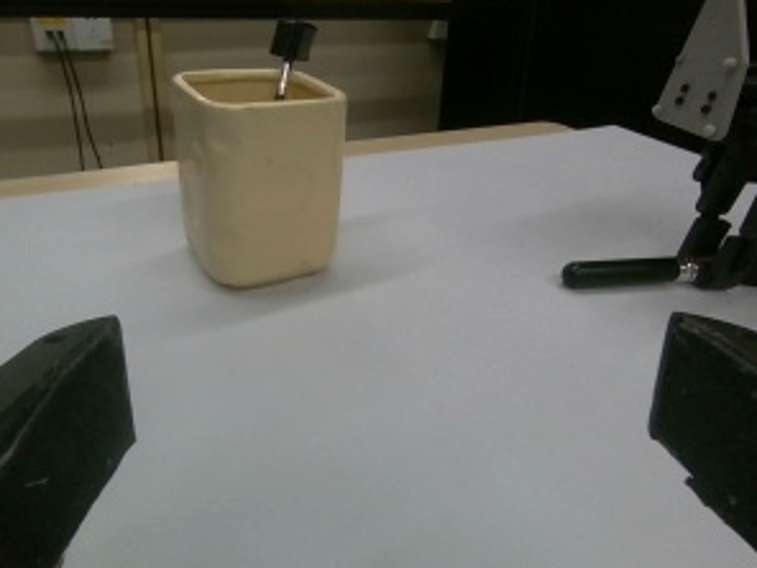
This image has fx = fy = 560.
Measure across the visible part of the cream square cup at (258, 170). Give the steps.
True size ≈ 13.3 cm
Edge pixels: (258, 70), (258, 285)
Size in the image = 285 - 70 = 215 px
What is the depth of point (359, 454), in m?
0.232
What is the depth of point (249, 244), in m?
0.310
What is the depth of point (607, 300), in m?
0.349
